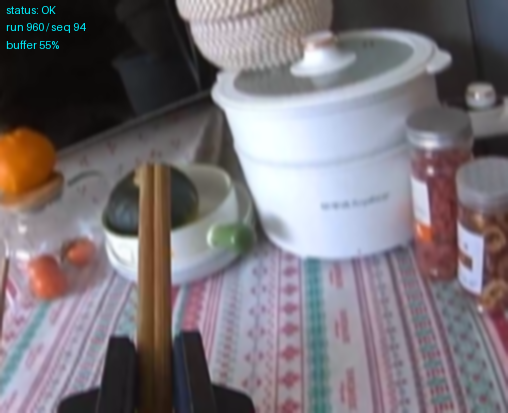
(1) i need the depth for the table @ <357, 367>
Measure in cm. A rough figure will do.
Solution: 40cm.
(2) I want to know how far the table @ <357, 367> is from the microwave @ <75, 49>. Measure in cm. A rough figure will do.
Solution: 53cm.
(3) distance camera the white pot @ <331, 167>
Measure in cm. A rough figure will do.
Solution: 46cm.
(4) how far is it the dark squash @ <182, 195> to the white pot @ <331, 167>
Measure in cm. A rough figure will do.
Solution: 17cm.
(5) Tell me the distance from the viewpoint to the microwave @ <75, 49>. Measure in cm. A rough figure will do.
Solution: 64cm.
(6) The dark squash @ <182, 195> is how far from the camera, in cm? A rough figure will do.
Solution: 55cm.
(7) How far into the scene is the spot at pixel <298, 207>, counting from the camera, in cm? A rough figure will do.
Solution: 50cm.
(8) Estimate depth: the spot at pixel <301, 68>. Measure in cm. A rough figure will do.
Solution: 51cm.
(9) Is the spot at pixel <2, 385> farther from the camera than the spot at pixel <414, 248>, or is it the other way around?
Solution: The spot at pixel <414, 248>.
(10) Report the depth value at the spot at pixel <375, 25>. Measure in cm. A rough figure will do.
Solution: 78cm.
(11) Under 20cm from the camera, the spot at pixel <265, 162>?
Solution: No.
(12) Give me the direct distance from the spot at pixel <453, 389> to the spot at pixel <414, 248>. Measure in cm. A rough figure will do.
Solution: 19cm.
